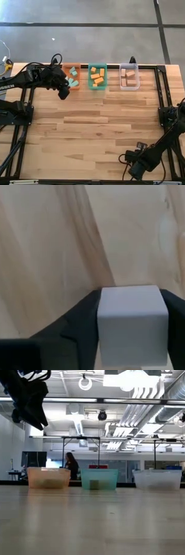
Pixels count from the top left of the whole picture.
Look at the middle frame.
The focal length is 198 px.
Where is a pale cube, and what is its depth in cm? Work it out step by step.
Pixel: (131, 324)
Edges: (97, 326), (168, 326)
Apparent size = 168 - 97 = 71 px
Actual size: about 3.0 cm
Depth = focal length * actual size / apparent size = 198 * 3.0 / 71 = 8.4 cm
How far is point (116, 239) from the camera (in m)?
0.103
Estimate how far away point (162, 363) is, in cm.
8.9
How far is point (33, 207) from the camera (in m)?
0.100
